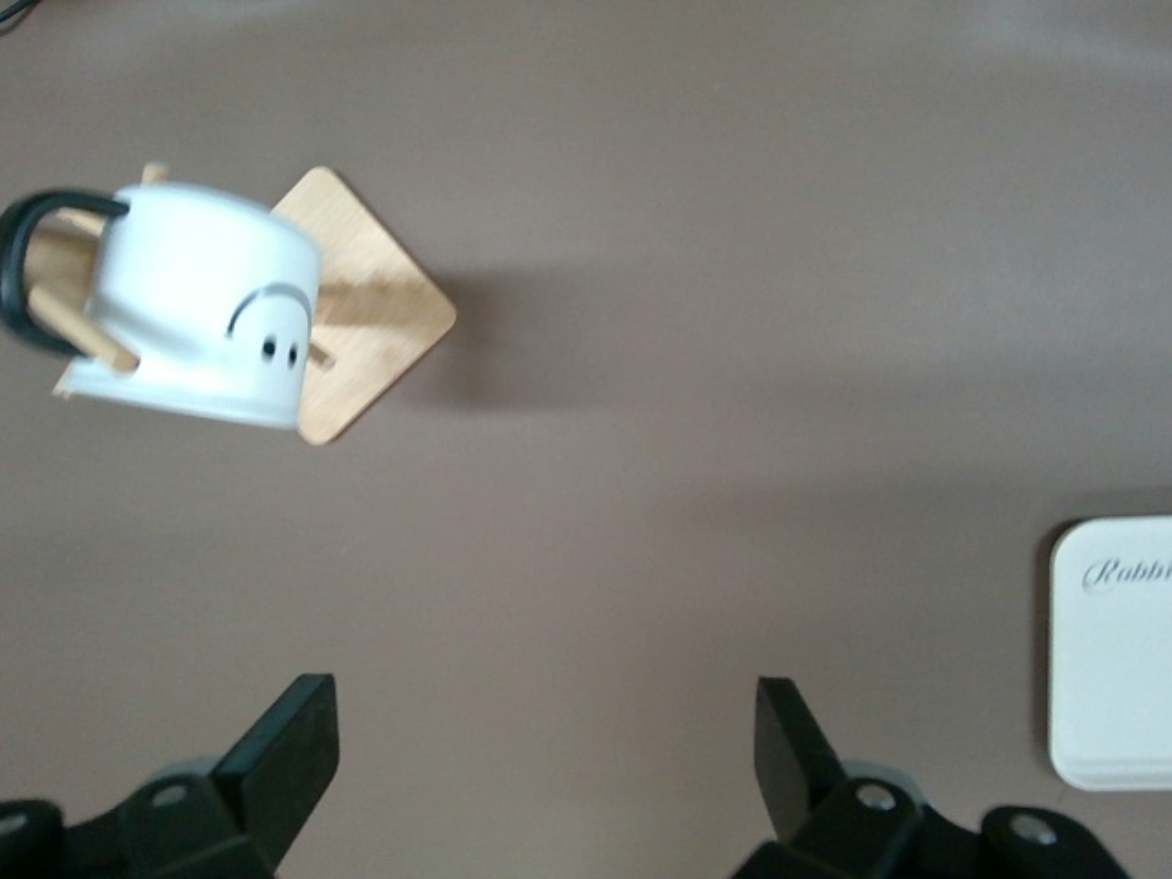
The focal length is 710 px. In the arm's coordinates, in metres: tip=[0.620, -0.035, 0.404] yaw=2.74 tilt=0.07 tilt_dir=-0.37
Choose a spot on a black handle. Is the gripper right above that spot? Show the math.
Black handle: pixel (13, 319)
Spot straight below the gripper: (617, 479)
Error right in the image: about -0.207 m
Error up in the image: about 0.104 m
Image right, in the arm's axes = (cos(yaw), sin(yaw)) = (cos(2.74), sin(2.74)) = (-0.920, 0.391)
Image up, in the arm's axes = (-sin(yaw), cos(yaw)) = (-0.391, -0.920)
Move = error right * image right + error up * image up = -0.207 * (-0.920, 0.391) + 0.104 * (-0.391, -0.920) = (0.150, -0.177) m
Target = tip + move = (0.620, -0.035) + (0.150, -0.177) = (0.770, -0.212) m
Distance to move = sqrt(0.150^2 + (-0.177)^2) = 0.232 m
Lined up (within 0.02 m)? 0.232 >= 0.02, so no
